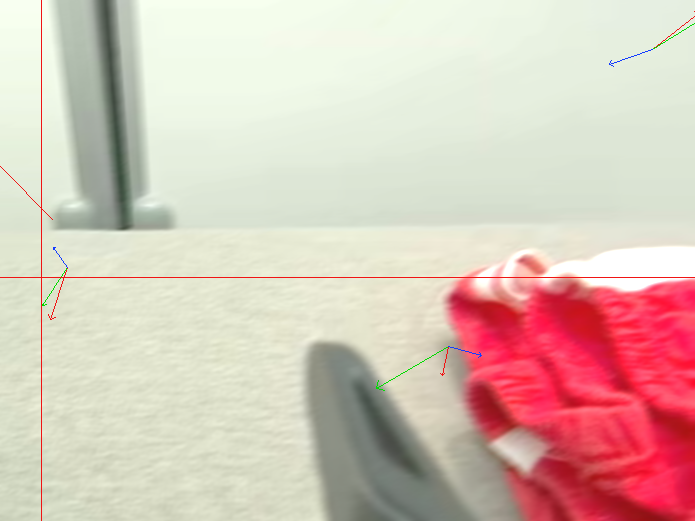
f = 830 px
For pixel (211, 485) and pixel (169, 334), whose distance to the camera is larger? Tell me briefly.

Pixel (169, 334), I'd say.

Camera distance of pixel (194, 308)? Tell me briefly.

It's about 36.4 cm away.

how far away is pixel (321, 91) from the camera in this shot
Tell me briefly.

Its depth is about 69.5 cm.

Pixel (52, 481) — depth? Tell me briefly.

25.8 cm.

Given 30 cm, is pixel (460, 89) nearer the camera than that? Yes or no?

No

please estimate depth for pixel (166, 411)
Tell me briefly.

It's roughly 29.5 cm from the lens.

